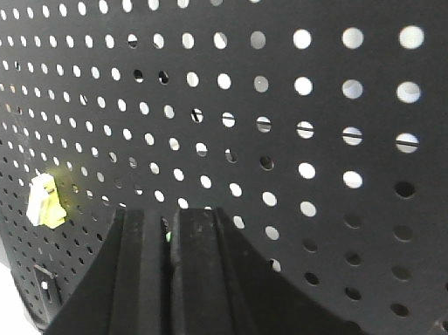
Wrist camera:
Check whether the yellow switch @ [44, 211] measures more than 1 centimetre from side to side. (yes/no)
yes
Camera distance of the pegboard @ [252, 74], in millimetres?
about 164 millimetres
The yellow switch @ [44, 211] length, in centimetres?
about 4 centimetres
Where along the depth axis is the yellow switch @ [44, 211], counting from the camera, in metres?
about 0.29 metres
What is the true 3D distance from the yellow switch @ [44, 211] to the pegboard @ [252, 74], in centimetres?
about 19 centimetres
